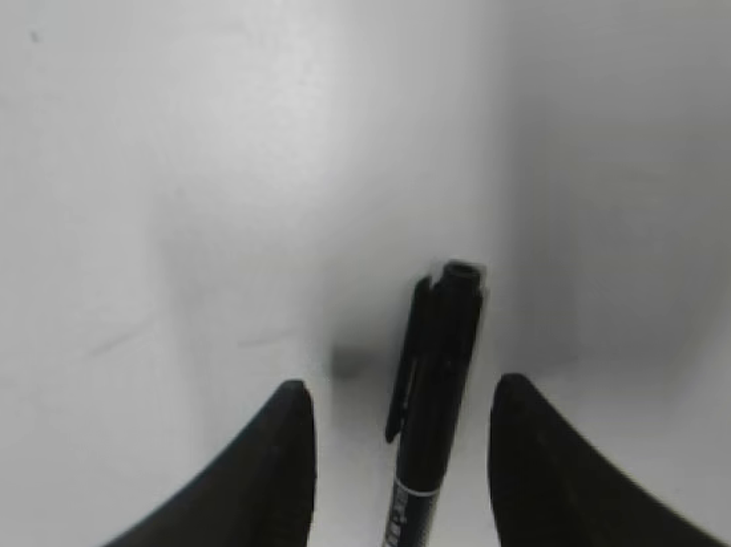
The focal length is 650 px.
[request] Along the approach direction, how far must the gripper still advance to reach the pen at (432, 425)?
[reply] 0.8 cm
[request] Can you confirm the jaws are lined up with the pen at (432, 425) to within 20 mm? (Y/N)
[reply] Y
